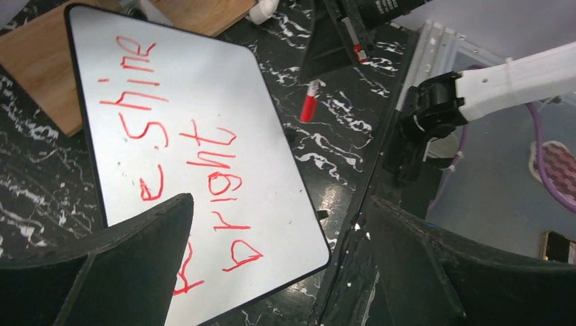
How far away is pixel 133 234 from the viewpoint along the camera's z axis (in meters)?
0.091

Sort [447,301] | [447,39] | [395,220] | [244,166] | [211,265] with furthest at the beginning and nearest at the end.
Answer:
[447,39], [244,166], [211,265], [395,220], [447,301]

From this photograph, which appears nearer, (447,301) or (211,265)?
(447,301)

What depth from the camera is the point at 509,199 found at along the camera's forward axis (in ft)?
1.883

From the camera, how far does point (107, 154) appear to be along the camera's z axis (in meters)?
0.312

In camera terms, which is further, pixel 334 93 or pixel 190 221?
pixel 334 93

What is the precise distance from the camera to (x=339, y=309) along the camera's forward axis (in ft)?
1.546

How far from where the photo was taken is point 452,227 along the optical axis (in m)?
0.540

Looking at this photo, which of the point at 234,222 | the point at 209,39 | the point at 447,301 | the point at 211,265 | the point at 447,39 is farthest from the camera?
the point at 447,39

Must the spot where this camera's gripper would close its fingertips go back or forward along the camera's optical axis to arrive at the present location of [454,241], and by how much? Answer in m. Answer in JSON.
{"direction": "back", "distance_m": 0.062}

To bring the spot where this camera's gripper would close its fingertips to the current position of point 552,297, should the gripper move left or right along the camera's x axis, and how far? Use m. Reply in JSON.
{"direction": "right", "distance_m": 0.048}

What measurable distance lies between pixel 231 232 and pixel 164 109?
18.1cm

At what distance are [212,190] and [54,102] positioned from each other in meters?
0.341

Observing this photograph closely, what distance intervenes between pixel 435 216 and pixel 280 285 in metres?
0.333

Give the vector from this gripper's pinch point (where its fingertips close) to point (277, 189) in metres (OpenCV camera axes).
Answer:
(-0.006, 0.018, 0.296)

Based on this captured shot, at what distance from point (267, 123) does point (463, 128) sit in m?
0.411

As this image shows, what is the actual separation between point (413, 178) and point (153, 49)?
0.484 meters

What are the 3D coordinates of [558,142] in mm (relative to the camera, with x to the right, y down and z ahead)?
(575, -49, 605)

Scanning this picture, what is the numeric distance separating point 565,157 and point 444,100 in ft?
1.218

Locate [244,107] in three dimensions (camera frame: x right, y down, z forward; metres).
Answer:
(-0.061, -0.094, 0.477)

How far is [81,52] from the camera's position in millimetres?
342

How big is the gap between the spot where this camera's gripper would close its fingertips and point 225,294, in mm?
227

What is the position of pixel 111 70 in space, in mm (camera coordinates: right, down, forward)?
(-210, -116, 356)

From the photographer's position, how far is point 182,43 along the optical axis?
0.450 metres

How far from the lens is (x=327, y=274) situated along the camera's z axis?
19.06 inches

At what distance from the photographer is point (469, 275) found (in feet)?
0.221

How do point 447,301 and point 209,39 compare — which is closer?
point 447,301
